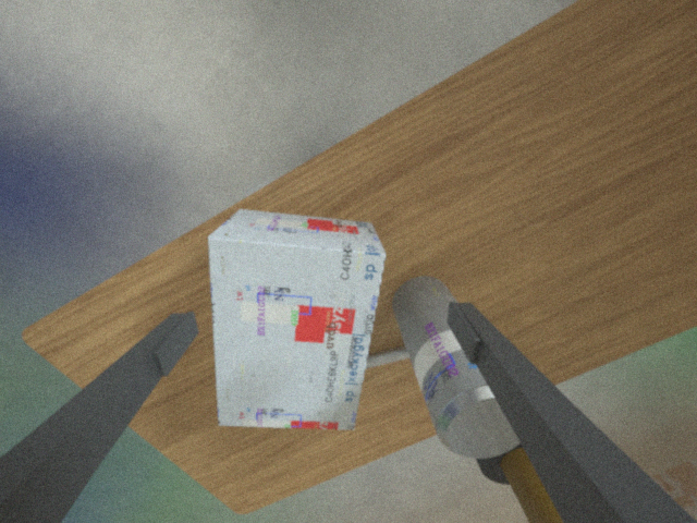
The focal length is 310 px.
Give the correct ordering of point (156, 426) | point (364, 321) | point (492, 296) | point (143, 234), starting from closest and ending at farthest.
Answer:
point (364, 321)
point (143, 234)
point (492, 296)
point (156, 426)

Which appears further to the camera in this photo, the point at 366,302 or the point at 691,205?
the point at 691,205

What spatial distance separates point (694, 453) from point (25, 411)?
78.4 cm

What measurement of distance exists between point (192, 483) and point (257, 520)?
10.6 centimetres

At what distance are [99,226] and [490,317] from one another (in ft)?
1.137

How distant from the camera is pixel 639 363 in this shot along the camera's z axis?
0.330 m

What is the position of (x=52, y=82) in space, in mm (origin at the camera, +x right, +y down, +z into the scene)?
(-195, -118, 202)

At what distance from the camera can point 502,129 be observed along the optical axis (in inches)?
9.03

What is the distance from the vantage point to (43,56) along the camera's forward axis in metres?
0.197

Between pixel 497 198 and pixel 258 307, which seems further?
pixel 497 198

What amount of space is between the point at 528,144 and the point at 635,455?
1.437ft

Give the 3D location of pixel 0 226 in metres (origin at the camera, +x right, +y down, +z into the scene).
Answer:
(-0.268, -0.027, 0.236)

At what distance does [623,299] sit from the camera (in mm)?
296

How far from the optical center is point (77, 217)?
0.777 ft

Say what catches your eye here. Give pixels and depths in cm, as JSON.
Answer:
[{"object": "can", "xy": [449, 374], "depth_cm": 16.8}, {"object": "box", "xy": [292, 318], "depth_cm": 20.0}]

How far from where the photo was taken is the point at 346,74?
21.0cm

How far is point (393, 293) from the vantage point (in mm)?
279

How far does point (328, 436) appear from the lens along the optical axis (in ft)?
1.134
